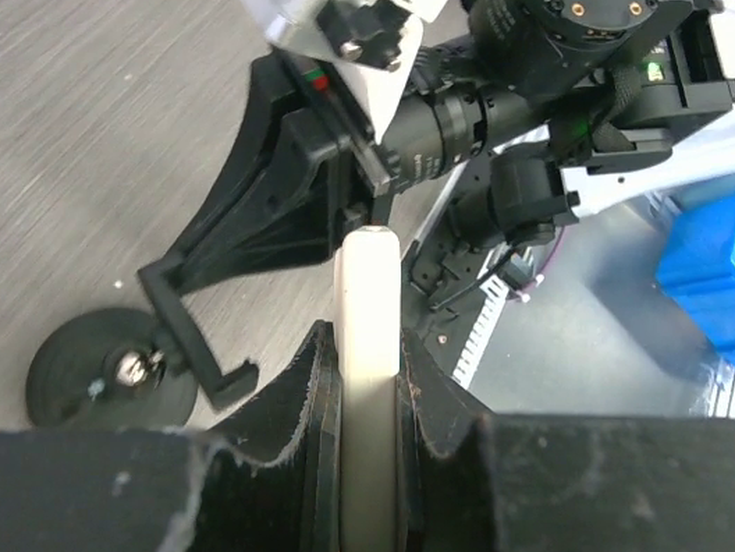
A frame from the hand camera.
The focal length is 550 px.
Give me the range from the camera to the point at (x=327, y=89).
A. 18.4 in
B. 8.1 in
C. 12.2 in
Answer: B.
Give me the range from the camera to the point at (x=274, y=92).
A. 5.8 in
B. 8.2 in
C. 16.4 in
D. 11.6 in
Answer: B.
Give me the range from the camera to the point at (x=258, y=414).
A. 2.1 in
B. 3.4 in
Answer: B.
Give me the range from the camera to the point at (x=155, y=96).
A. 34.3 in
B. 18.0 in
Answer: B.
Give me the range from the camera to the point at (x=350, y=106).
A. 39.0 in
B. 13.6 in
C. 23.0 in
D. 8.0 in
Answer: D.
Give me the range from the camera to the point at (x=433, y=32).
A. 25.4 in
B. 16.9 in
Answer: A.
